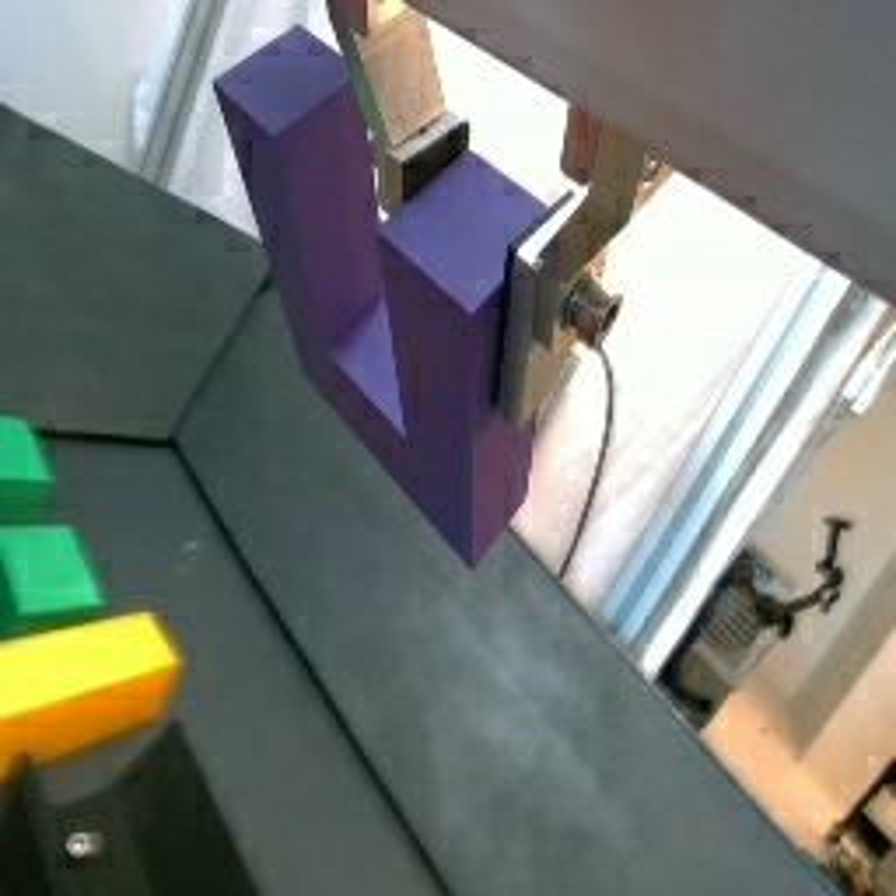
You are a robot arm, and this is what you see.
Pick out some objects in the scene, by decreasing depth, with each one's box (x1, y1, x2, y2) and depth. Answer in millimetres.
- green block: [0, 525, 105, 637], 335 mm
- yellow block: [0, 612, 178, 777], 292 mm
- black plastic part: [0, 724, 259, 896], 290 mm

